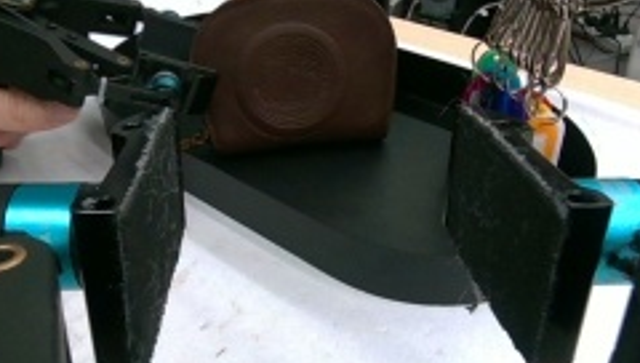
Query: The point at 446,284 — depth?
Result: The distance between the lens and the point at 446,284 is 23.7 cm.
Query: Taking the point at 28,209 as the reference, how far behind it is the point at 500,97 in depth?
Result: The point at 500,97 is more remote from the camera than the point at 28,209 by 19.0 cm.
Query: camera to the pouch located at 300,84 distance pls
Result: The pouch located at 300,84 has a depth from the camera of 29.5 cm.
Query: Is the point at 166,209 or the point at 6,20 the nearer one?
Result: Of the point at 166,209 and the point at 6,20, nearest the camera position is the point at 166,209.
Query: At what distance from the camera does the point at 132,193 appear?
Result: Relative to the camera, the point at 132,193 sits at a depth of 8.1 cm.
